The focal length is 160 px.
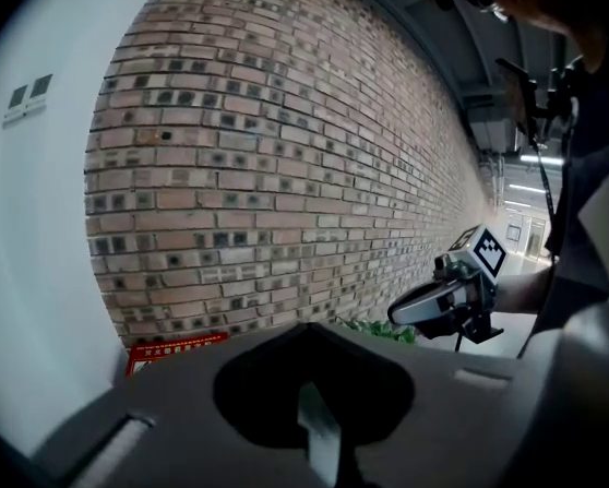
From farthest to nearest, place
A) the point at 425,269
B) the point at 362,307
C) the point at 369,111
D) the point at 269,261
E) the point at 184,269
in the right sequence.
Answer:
the point at 425,269 → the point at 362,307 → the point at 369,111 → the point at 269,261 → the point at 184,269

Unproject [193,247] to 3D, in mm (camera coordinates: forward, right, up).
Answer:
(452, -338, -10)

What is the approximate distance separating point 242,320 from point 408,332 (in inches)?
29.80

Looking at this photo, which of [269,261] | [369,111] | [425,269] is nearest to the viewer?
[269,261]

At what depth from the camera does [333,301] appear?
0.824 meters

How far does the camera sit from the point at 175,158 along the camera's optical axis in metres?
0.366

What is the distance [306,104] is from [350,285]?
863 millimetres

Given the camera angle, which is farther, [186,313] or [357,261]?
[357,261]

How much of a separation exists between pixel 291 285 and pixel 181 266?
41.1 centimetres

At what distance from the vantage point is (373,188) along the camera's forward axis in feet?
2.539

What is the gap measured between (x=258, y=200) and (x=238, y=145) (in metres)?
0.182

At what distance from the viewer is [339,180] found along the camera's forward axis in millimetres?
661

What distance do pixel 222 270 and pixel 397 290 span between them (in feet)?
4.168

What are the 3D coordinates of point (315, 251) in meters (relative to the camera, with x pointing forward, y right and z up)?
(0.686, 0.048, -0.032)

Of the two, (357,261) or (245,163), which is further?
(357,261)

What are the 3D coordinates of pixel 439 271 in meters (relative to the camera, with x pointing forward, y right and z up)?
(0.220, 0.217, -0.044)

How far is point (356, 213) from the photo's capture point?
752mm

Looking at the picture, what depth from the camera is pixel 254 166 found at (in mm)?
485

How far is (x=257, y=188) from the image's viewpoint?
507 millimetres

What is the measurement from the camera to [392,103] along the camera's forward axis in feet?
2.332

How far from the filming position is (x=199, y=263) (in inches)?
18.49

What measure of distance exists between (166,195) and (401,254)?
1.300 meters

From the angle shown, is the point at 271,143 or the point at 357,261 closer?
the point at 271,143
